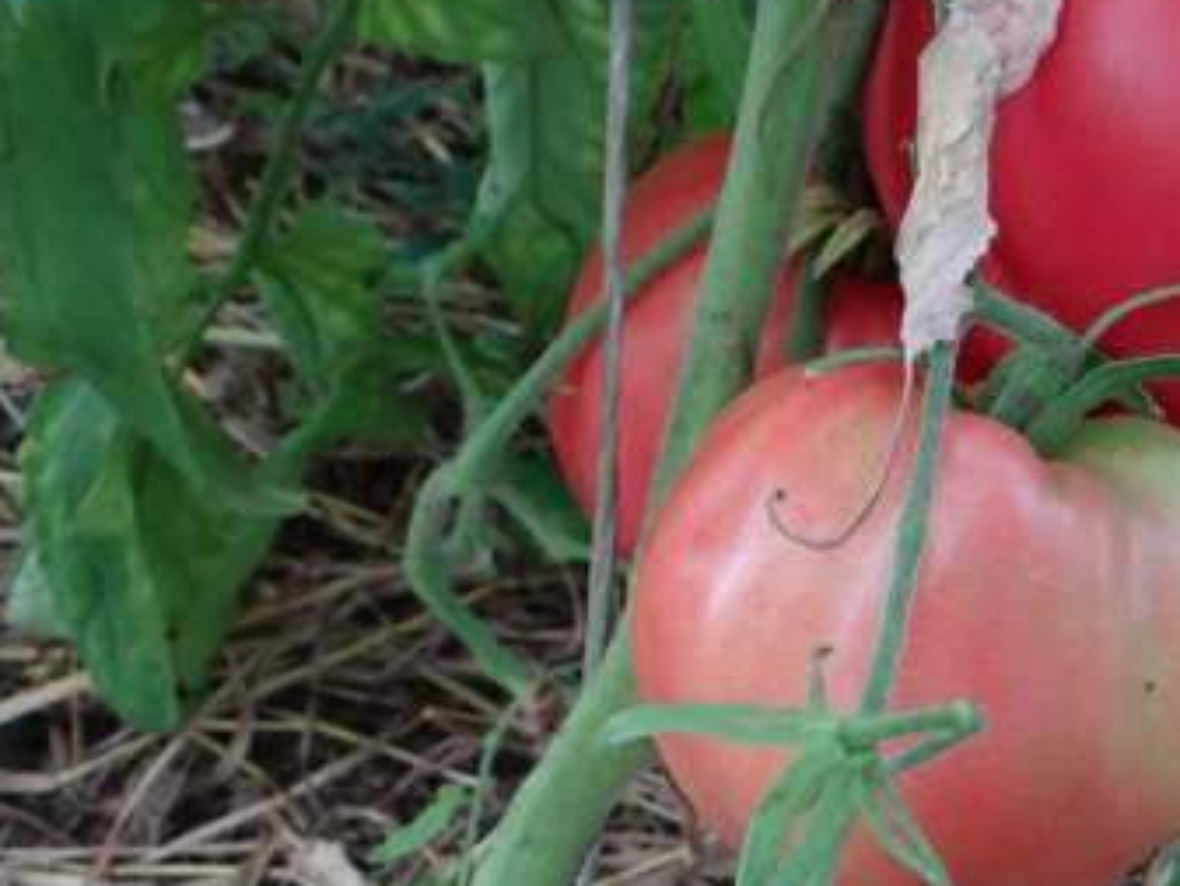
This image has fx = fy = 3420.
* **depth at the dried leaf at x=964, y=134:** 18 inches
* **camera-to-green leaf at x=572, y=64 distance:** 23 inches
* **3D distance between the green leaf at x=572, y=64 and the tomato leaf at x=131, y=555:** 4 inches
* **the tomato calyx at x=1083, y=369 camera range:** 19 inches
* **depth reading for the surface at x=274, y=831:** 23 inches
